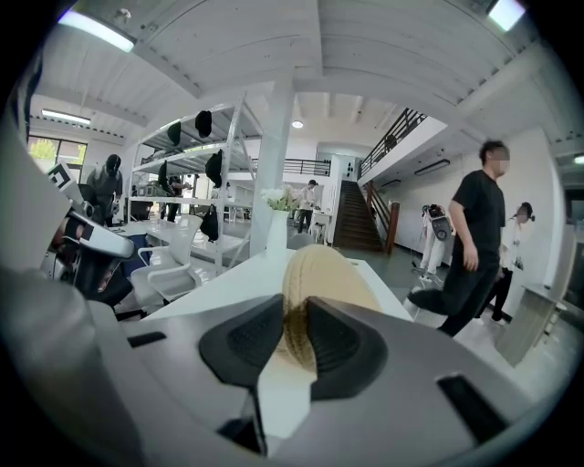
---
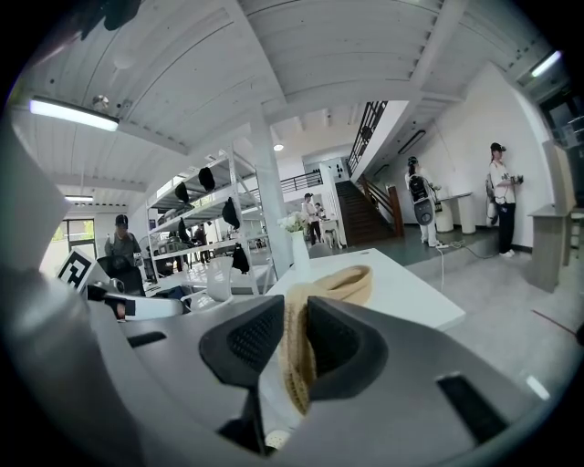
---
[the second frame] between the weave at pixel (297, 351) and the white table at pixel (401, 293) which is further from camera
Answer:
the white table
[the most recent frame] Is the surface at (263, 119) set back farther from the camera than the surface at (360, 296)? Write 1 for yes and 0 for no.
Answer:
1
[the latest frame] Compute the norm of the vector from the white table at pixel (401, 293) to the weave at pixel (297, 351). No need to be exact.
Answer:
approx. 16 inches
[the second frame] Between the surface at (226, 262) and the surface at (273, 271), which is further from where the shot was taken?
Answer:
the surface at (273, 271)
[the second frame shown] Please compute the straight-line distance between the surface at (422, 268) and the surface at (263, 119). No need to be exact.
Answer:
approx. 115 inches
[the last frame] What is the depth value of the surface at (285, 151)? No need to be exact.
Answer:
approx. 250 inches
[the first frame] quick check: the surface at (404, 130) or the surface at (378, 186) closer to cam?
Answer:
the surface at (404, 130)
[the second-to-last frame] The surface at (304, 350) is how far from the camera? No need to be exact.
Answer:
approx. 4 inches
